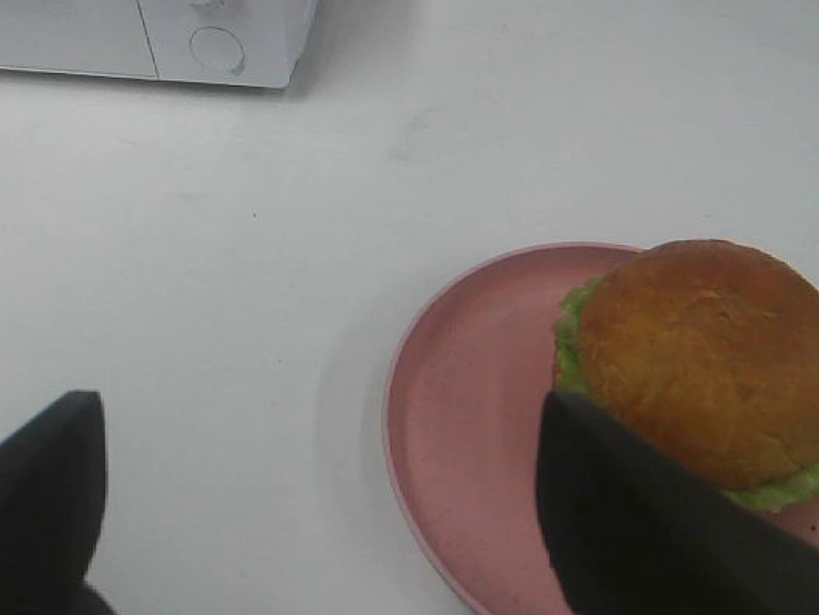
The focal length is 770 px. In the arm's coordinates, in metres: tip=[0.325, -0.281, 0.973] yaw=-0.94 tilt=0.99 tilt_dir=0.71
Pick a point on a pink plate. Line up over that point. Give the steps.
Pink plate: at (480, 412)
Going straight down, the gripper lands: below the image
Gap right in the image ≈ 0.054 m
Gap up in the image ≈ 0.106 m
Image right, in the arm's axes = (cos(yaw), sin(yaw)) = (cos(-0.94), sin(-0.94)) = (0.590, -0.808)
Image up, in the arm's axes = (-sin(yaw), cos(yaw)) = (0.808, 0.590)
Move = gap right · image right + gap up · image up = 0.054 · (0.590, -0.808) + 0.106 · (0.808, 0.590) = (0.118, 0.019) m
New position = tip + move = (0.325, -0.281) + (0.118, 0.019) = (0.443, -0.262) m
Length of the move = √(0.118² + 0.019²) = 0.120 m
Lined up before the move (within 0.02 m)? 0.120 ≥ 0.02, so no
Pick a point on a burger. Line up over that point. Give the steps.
Burger: at (695, 367)
Going straight down, the gripper lands: below the image
Gap right in the image ≈ 0.114 m
Gap up in the image ≈ 0.074 m
Image right, in the arm's axes = (cos(yaw), sin(yaw)) = (cos(-0.94), sin(-0.94)) = (0.590, -0.808)
Image up, in the arm's axes = (-sin(yaw), cos(yaw)) = (0.808, 0.590)
Move = gap right · image right + gap up · image up = 0.114 · (0.590, -0.808) + 0.074 · (0.808, 0.590) = (0.127, -0.048) m
New position = tip + move = (0.325, -0.281) + (0.127, -0.048) = (0.452, -0.329) m
Length of the move = √(0.127² + (-0.048)²) = 0.136 m
Lined up before the move (within 0.02 m)? 0.136 ≥ 0.02, so no
